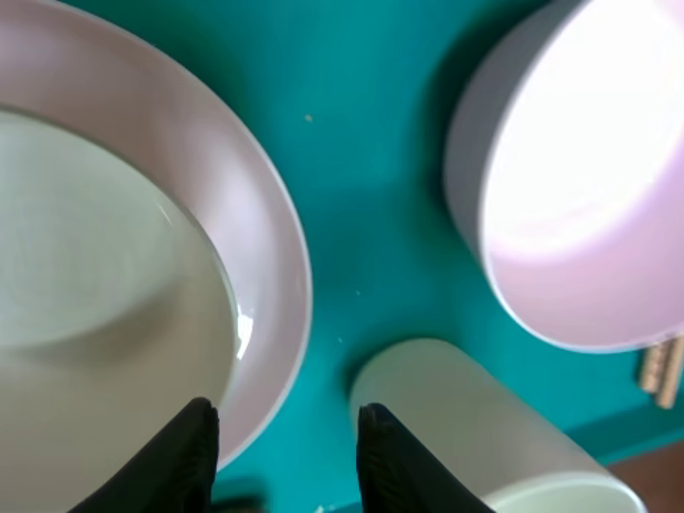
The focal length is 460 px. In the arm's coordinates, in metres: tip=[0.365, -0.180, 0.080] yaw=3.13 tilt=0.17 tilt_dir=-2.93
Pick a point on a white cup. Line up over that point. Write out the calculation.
White cup: pixel (513, 460)
Going straight down, the gripper lands at: (251, 268)
Gap right in the image ≈ 0.066 m
Gap up in the image ≈ -0.034 m
Image right, in the arm's axes = (cos(yaw), sin(yaw)) = (cos(3.13), sin(3.13)) = (-1.000, 0.012)
Image up, in the arm's axes = (-sin(yaw), cos(yaw)) = (-0.012, -1.000)
Move = gap right × image right + gap up × image up = 0.066 × (-1.000, 0.012) + (-0.034) × (-0.012, -1.000) = (-0.066, 0.035) m
Goal = tip + move = (0.365, -0.180) + (-0.066, 0.035) = (0.299, -0.145) m
Distance to move = √((-0.066)² + 0.035²) = 0.075 m
Lined up already (within 0.02 m)? 0.075 ≥ 0.02, so no
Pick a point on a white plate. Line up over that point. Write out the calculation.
White plate: pixel (26, 56)
Going straight down, the gripper lands at: (251, 268)
Gap right in the image ≈ -0.062 m
Gap up in the image ≈ 0.068 m
Image right, in the arm's axes = (cos(yaw), sin(yaw)) = (cos(3.13), sin(3.13)) = (-1.000, 0.012)
Image up, in the arm's axes = (-sin(yaw), cos(yaw)) = (-0.012, -1.000)
Move = gap right × image right + gap up × image up = -0.062 × (-1.000, 0.012) + 0.068 × (-0.012, -1.000) = (0.061, -0.069) m
Goal = tip + move = (0.365, -0.180) + (0.061, -0.069) = (0.426, -0.249) m
Distance to move = √(0.061² + (-0.069)²) = 0.092 m
Lined up already (within 0.02 m)? 0.092 ≥ 0.02, so no
